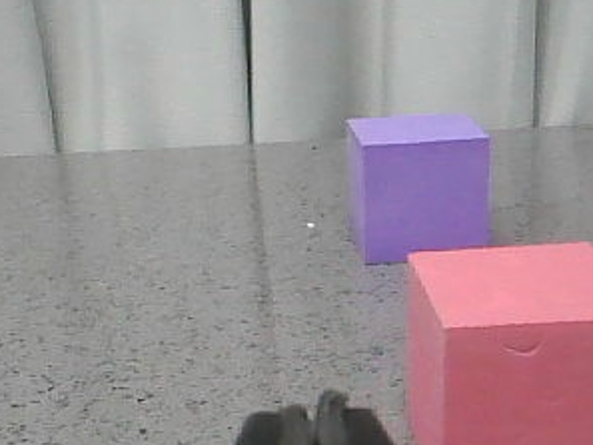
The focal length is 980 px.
Seen from the camera, which is farther off, the surface at x=396, y=200 or the surface at x=544, y=382?
Answer:
surface at x=396, y=200
Seen from the camera, which is farther off, the surface at x=496, y=402 or the surface at x=488, y=242?
Answer:
surface at x=488, y=242
I'd like the distance from the camera to the surface at x=486, y=112. (in cm) Number only.
Answer:
72.0
Camera distance of the surface at x=320, y=52 (cm)? Number only.
Answer:
71.3
Find the distance between the surface at x=364, y=114 and the camera. (in cm) Number only.
Answer:
74.3
How far apart are the surface at x=544, y=382 and the surface at x=486, y=112 in real space, point to point (cm)? Number only.
Answer:
48.1
What is the direct line distance between the surface at x=364, y=114 and the surface at x=496, y=402 (cm)? Number only.
Answer:
49.7
